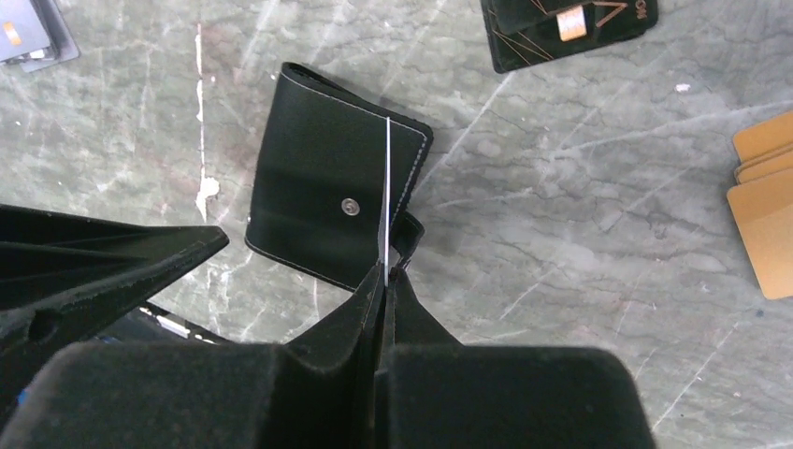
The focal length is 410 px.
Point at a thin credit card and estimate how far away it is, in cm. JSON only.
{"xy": [618, 22], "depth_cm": 14.1}
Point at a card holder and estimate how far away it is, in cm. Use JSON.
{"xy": [321, 166], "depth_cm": 19.3}
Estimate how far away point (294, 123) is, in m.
0.188
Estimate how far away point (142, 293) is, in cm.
13.4
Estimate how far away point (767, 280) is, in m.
0.163
